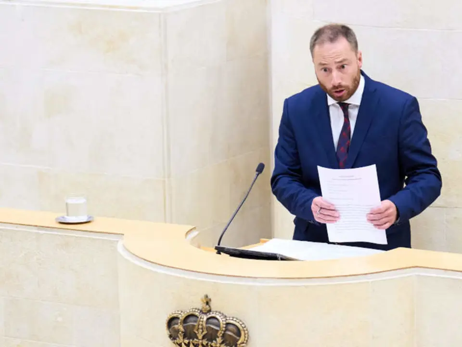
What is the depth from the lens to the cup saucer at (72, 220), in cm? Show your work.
Edges: (55, 220), (93, 219)
Physical span parallel to the image plane ≈ 16.9 cm
Apparent span = √((93 − 55)² + (220 − 219)²) = 38 px
Focal length ≈ 2430 px
Depth = focal length × physical span / apparent span = 2430 × 16.9 / 38 = 1080.7 cm
